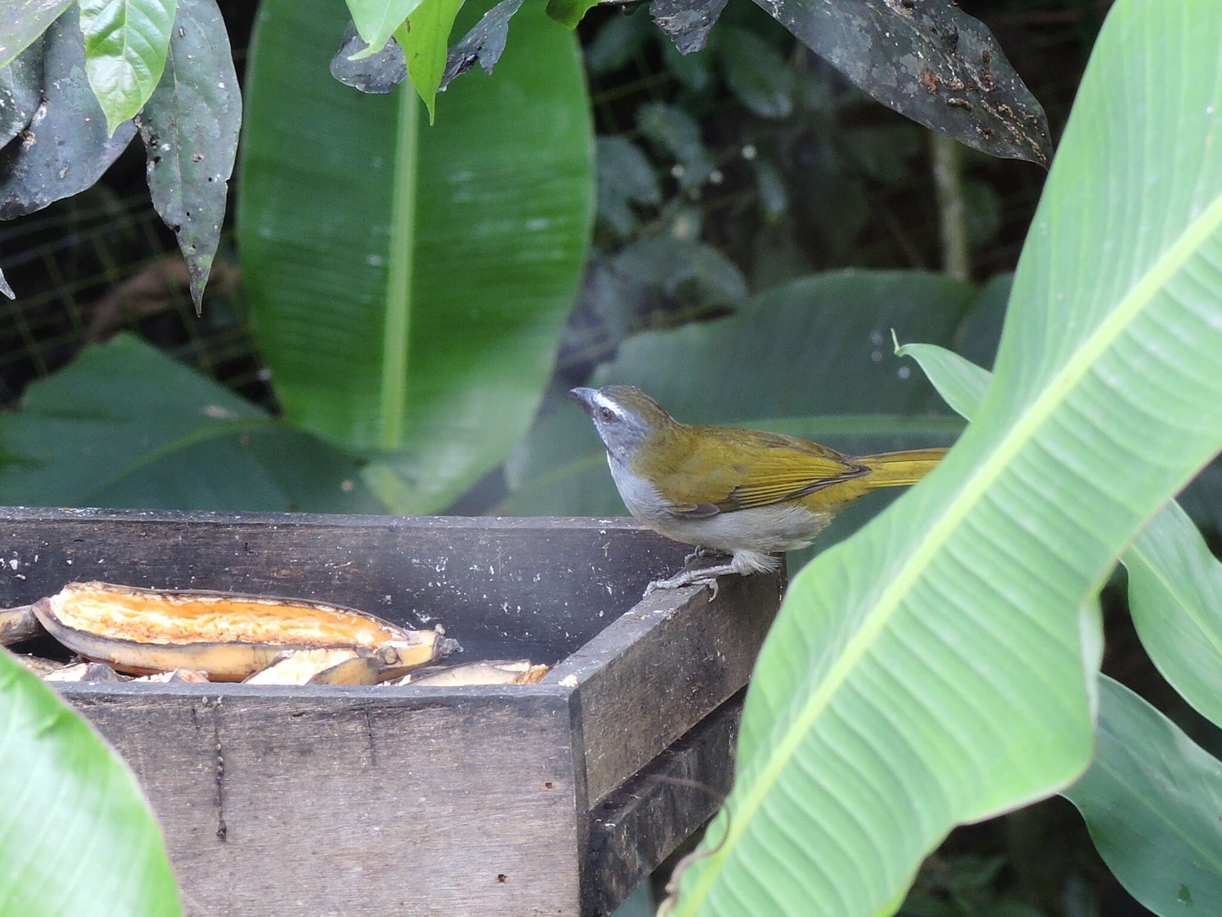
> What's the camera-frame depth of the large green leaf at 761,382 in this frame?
1.310 meters
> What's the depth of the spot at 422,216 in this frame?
1.261 meters
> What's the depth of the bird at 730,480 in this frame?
1.058 meters
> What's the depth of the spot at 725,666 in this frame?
0.851 meters
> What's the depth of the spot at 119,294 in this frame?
1.626 meters
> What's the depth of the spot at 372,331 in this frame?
1.280 meters
